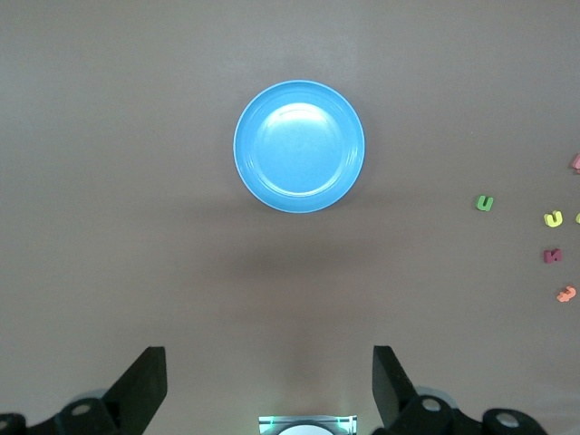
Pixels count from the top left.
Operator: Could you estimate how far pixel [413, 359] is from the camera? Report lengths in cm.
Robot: The estimated depth of pixel [413, 359] from the camera is 64.8 cm.
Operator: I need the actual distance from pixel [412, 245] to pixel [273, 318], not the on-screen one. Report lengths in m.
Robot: The Euclidean distance from pixel [412, 245] to pixel [273, 318] measures 0.274 m.
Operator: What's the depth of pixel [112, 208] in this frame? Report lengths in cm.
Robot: The depth of pixel [112, 208] is 57.4 cm.
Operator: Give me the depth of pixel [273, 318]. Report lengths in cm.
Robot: The distance from the camera to pixel [273, 318] is 62.5 cm.
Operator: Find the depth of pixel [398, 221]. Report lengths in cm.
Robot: In this image, the depth of pixel [398, 221] is roughly 57.9 cm.
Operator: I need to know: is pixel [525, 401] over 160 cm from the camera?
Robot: Nope
